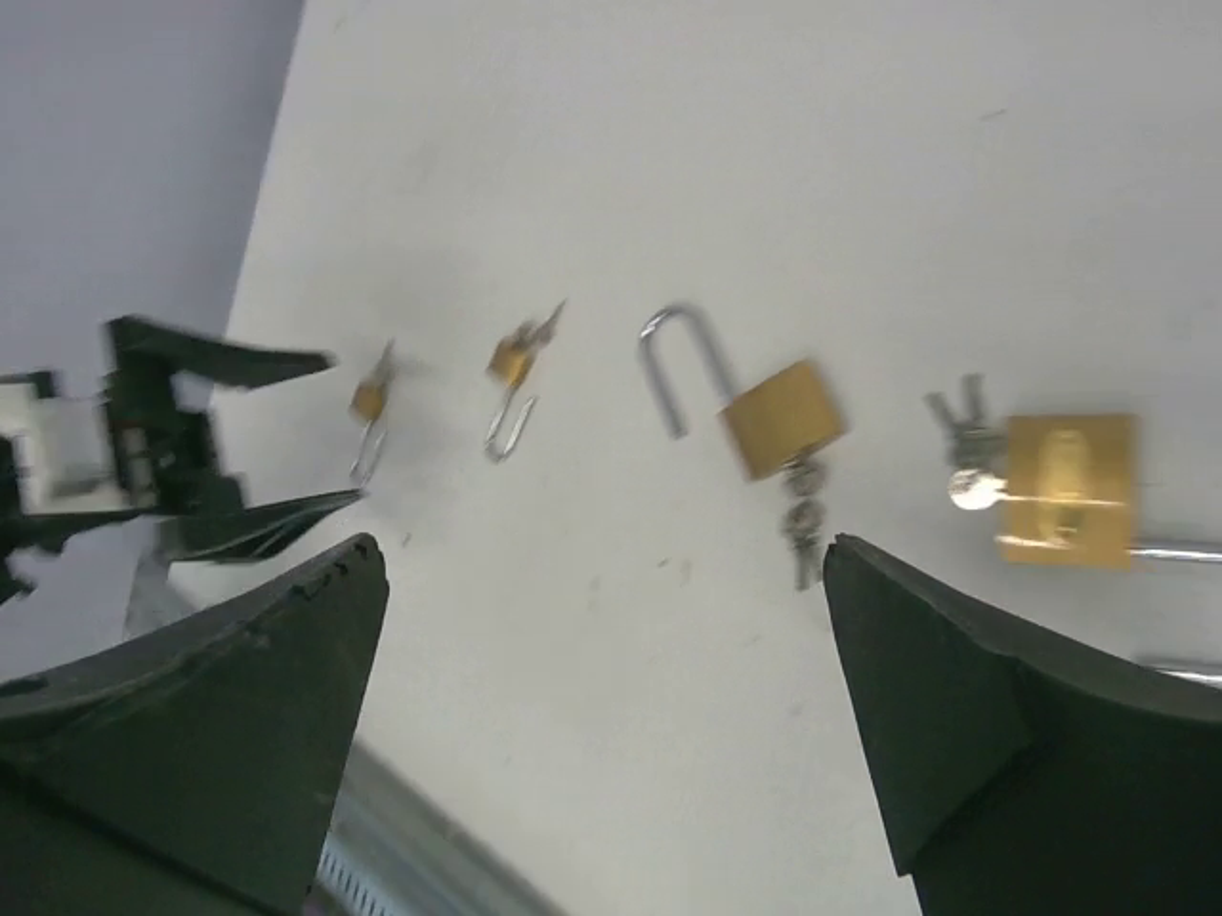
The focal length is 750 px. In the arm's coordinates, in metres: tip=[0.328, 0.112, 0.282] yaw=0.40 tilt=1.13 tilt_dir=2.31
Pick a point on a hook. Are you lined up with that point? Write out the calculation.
Hook: pixel (680, 310)
Where the gripper would land, going straight down: (919, 560)
Offset right in the image ≈ -0.133 m
Offset up in the image ≈ 0.154 m
Image right, in the arm's axes = (cos(yaw), sin(yaw)) = (cos(0.40), sin(0.40)) = (0.921, 0.389)
Image up, in the arm's axes = (-sin(yaw), cos(yaw)) = (-0.389, 0.921)
Move = offset right × image right + offset up × image up = -0.133 × (0.921, 0.389) + 0.154 × (-0.389, 0.921) = (-0.182, 0.090) m
Target = tip + move = (0.328, 0.112) + (-0.182, 0.090) = (0.146, 0.202) m
Distance to move = √((-0.182)² + 0.090²) = 0.203 m
Lined up (within 0.02 m)? 0.203 ≥ 0.02, so no
